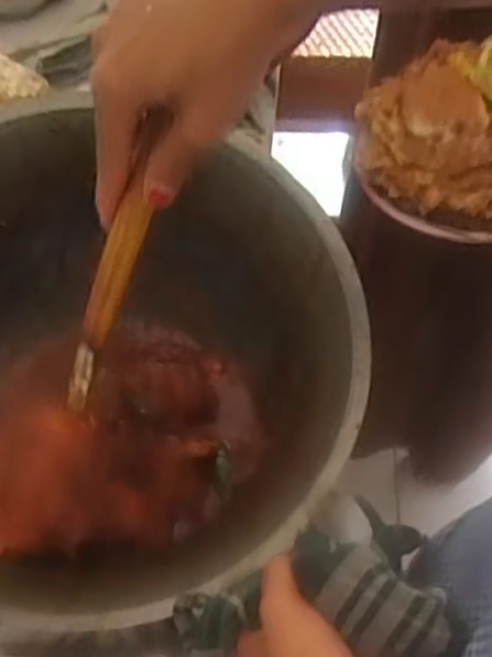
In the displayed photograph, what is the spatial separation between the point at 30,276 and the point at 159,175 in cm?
22.9

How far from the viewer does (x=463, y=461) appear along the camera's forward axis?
1.346m

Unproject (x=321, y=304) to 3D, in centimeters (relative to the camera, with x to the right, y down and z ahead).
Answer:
(5.3, -1.5, 57.5)

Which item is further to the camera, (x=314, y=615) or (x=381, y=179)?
(x=381, y=179)

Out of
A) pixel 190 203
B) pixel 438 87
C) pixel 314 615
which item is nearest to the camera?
pixel 314 615

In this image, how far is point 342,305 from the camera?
56.5 cm

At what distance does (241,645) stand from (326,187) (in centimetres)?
158.6

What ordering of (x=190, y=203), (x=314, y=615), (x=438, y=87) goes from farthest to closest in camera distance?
(x=438, y=87), (x=190, y=203), (x=314, y=615)

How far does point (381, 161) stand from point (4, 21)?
510 millimetres

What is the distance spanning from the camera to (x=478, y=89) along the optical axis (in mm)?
662

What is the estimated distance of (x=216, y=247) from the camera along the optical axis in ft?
1.998

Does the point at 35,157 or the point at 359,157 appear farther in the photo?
the point at 359,157

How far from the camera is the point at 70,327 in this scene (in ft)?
2.111

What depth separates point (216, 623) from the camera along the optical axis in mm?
449

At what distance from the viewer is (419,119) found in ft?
2.229

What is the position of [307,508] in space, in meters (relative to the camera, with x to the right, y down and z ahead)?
(0.039, 0.115, 0.501)

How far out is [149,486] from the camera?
1.878ft

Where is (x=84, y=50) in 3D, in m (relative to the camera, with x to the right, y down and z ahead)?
(-0.169, -0.281, 0.895)

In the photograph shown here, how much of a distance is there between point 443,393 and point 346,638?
908 mm

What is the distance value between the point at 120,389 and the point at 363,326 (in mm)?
194

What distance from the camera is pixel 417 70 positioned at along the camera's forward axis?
73.7 centimetres

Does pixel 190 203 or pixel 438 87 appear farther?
pixel 438 87

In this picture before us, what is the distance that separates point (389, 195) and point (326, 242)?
13.5 centimetres
